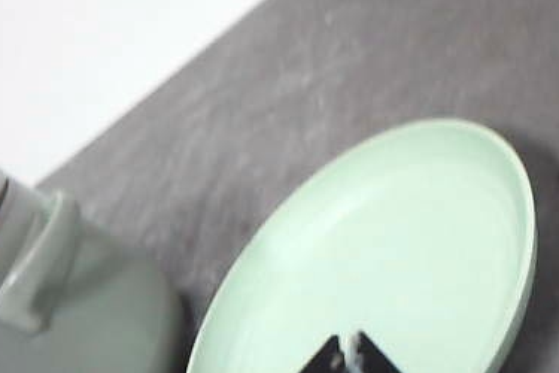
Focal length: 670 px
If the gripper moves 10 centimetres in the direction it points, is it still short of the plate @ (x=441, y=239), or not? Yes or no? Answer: Yes.
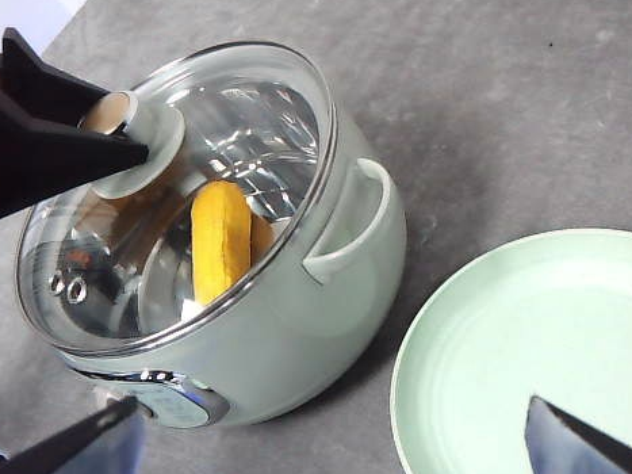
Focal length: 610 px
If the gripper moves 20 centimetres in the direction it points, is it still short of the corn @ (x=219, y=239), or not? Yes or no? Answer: Yes.
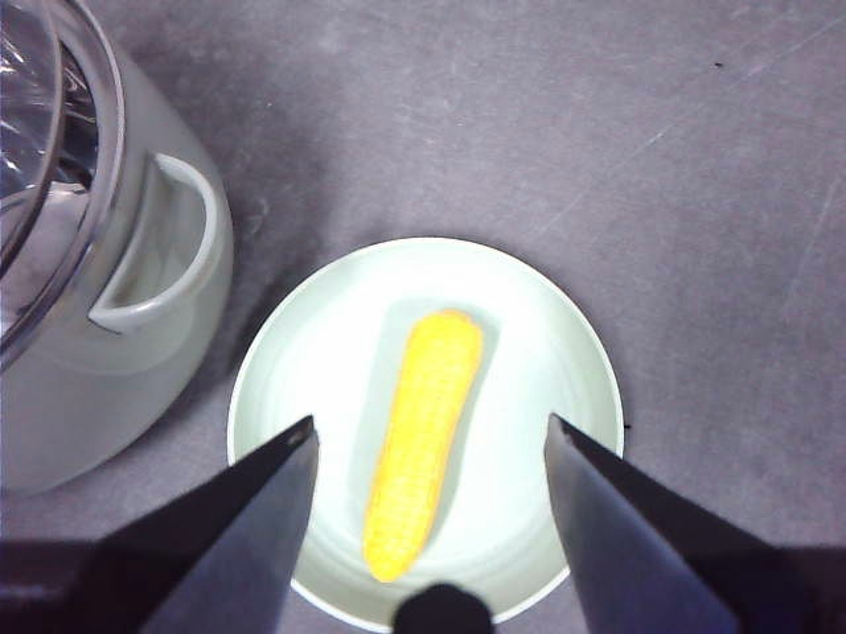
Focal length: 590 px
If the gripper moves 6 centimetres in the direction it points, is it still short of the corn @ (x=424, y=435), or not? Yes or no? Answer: Yes.
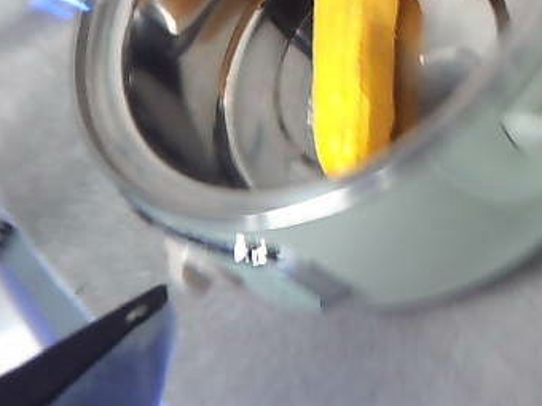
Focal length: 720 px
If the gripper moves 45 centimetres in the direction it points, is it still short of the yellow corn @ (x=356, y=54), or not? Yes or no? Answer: No.
